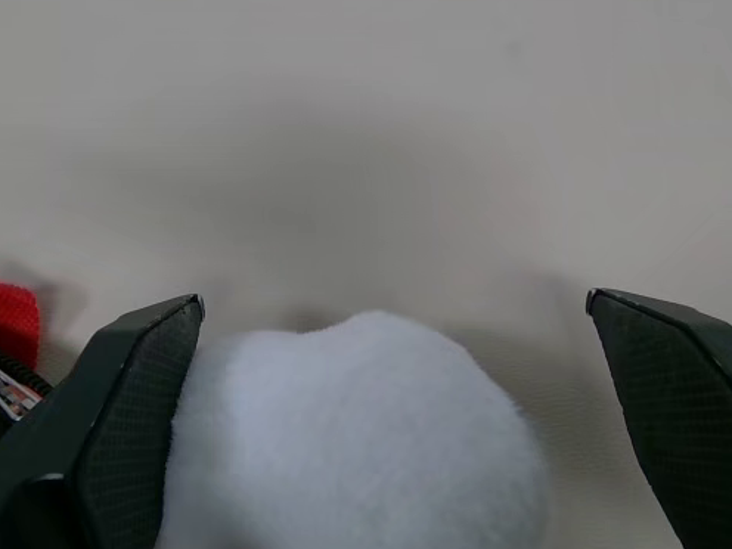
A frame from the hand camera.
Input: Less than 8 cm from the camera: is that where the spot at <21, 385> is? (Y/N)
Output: N
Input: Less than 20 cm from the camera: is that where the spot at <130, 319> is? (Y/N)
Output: Y
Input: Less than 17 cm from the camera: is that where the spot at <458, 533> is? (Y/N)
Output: Y
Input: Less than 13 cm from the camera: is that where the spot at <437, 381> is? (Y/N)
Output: Y
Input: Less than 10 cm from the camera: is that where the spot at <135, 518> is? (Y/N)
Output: Y
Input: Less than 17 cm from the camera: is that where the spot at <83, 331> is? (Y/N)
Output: Y
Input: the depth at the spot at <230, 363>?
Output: Roughly 9 cm
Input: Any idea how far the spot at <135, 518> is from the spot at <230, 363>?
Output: Roughly 3 cm
